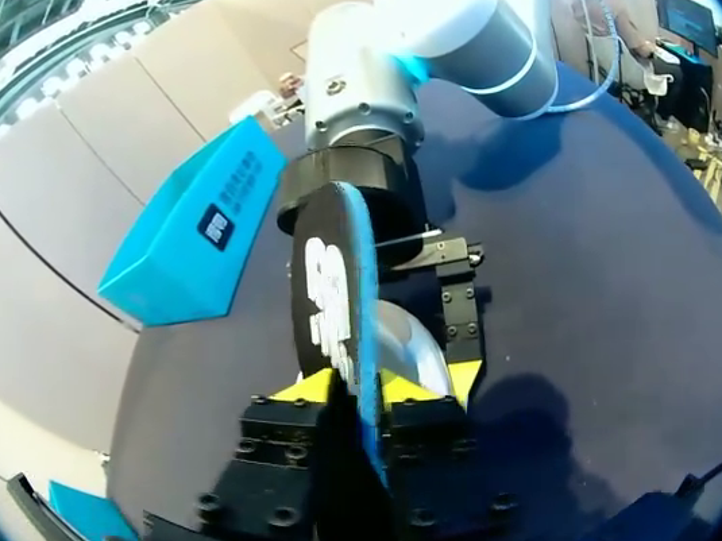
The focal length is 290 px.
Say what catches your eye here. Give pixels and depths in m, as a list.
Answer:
- insole (329, 285): 0.109 m

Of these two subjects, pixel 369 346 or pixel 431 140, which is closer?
pixel 369 346

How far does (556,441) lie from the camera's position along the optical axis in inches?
5.14

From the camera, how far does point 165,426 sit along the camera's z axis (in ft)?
0.947

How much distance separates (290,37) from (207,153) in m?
1.841

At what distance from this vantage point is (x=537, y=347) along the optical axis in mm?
176

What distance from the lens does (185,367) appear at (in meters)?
0.339

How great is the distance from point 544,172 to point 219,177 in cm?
44.1

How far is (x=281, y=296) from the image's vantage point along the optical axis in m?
0.331

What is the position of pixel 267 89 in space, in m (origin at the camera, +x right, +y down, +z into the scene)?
(-0.813, -1.579, 2.043)

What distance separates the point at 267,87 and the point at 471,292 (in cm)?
262.1

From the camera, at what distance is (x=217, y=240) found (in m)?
0.366

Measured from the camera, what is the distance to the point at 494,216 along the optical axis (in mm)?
258

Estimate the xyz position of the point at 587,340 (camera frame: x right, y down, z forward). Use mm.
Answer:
(166, 53, 156)

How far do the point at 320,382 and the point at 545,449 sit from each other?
0.527ft

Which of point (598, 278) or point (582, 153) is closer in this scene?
point (598, 278)

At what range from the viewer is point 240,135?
1.437 ft

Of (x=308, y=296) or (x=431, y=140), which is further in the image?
(x=431, y=140)
